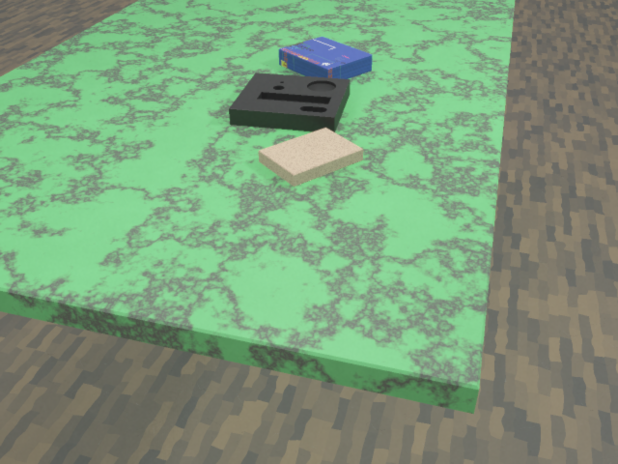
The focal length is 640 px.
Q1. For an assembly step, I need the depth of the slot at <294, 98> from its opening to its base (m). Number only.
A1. 0.009

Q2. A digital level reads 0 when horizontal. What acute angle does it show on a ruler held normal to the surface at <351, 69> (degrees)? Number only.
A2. 0

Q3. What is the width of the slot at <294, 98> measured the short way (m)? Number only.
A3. 0.023

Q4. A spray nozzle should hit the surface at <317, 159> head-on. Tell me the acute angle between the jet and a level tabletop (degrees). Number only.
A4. 89

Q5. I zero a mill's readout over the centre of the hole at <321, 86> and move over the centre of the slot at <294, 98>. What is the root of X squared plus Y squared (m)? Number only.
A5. 0.052

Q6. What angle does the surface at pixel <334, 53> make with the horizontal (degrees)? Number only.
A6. 0

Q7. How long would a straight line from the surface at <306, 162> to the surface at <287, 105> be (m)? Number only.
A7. 0.136

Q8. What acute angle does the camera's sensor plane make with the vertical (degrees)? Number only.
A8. 35

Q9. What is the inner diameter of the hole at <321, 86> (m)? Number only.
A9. 0.039

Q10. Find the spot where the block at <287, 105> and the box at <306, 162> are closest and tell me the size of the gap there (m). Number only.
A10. 0.015

